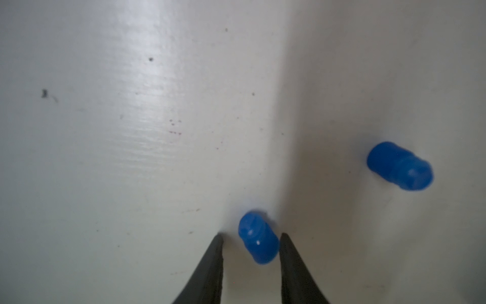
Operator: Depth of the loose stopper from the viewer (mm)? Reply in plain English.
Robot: By my estimate, the loose stopper is 76mm from the camera.
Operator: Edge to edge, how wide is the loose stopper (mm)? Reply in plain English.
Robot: In reality, the loose stopper is 14mm wide.
